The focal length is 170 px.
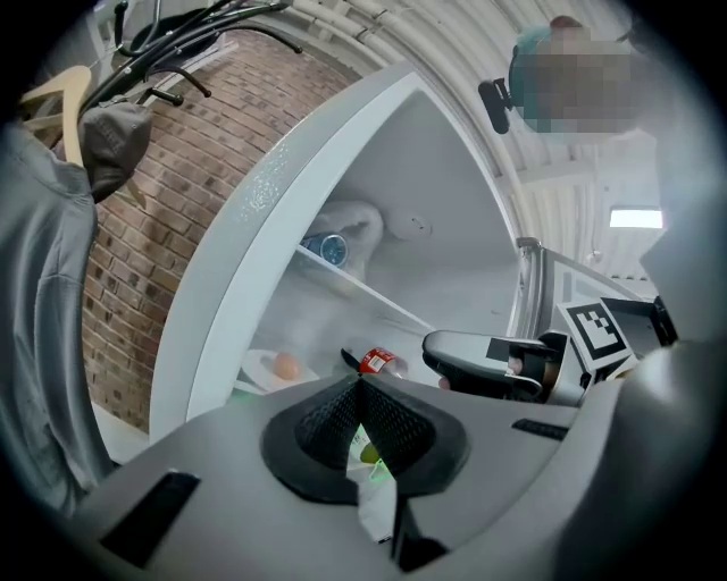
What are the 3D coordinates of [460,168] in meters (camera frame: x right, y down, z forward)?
(0.155, -0.194, 0.216)

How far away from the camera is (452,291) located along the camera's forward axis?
448 mm

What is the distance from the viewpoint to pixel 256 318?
0.074 m

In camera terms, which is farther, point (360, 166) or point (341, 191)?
point (341, 191)

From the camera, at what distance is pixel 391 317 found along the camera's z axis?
571mm

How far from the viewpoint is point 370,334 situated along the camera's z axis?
0.600 metres

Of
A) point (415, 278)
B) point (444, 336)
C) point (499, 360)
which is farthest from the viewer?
point (415, 278)

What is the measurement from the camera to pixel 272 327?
1.441 ft

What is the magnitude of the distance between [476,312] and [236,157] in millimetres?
914

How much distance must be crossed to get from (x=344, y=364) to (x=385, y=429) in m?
0.504

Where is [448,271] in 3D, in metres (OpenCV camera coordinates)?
(0.258, -0.058, 0.483)

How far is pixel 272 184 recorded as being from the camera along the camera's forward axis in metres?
0.069

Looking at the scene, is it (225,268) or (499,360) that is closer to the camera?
(225,268)

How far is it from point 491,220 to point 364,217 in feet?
0.836

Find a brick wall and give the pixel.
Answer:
(149, 251)

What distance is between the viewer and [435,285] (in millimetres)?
501

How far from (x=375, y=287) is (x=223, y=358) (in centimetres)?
56.8

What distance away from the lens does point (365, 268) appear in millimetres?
478
